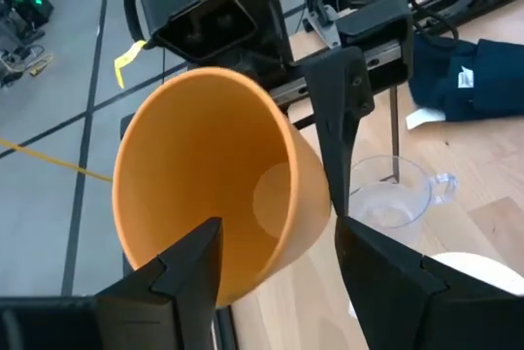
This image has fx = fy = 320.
**To push the navy cloth at pixel (515, 90) aside, should the gripper travel along the left or right part of the frame? Return JSON.**
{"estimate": "right"}

**Sorting detections by x ascending, would the navy cloth at pixel (515, 90) come after or before an object sitting exactly at the image centre? Return JSON.**
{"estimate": "after"}

